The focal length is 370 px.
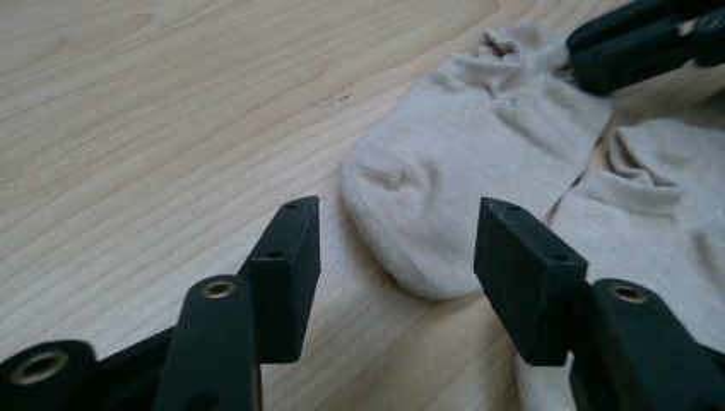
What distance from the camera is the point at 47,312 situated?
0.379 feet

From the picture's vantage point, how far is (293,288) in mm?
71

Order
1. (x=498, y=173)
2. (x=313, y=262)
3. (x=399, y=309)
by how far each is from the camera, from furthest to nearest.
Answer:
(x=498, y=173) > (x=399, y=309) > (x=313, y=262)

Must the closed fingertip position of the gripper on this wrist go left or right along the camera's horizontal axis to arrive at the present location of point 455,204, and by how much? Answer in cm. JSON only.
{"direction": "right", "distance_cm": 2.3}

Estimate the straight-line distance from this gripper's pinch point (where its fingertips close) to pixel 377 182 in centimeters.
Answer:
3.1

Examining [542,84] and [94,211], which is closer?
[94,211]

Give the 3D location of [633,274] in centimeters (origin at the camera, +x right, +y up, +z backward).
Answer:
(9.6, -2.5, -12.9)

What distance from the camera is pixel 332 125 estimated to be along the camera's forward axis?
6.55 inches

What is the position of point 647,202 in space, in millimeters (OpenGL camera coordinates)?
(113, 1, -145)

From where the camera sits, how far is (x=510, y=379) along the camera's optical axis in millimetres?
115

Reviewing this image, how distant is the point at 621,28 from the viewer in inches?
6.70

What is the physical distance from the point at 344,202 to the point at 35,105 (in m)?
0.14

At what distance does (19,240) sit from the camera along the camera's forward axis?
0.13 metres

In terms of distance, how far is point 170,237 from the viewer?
0.13 metres

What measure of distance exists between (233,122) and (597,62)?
0.542 feet

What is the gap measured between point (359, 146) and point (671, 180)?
5.06 inches

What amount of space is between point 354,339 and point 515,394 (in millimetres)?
52

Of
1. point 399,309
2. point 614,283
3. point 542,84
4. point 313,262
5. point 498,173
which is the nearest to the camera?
point 614,283

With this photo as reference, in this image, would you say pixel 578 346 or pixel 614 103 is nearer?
pixel 578 346

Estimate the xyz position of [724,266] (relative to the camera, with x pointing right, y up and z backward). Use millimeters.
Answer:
(128, -22, -130)

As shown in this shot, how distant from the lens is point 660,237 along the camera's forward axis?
13.9 centimetres

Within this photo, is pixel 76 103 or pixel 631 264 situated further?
pixel 76 103

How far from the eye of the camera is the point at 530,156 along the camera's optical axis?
15.9 centimetres

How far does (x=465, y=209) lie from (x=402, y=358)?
0.179 ft

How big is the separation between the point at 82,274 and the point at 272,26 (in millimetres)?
152

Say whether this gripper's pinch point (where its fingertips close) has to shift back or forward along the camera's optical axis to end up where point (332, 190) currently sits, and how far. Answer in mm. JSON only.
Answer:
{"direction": "forward", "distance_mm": 35}

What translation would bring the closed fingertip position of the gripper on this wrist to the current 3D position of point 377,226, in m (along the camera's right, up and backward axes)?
(-0.005, -0.001, -0.019)
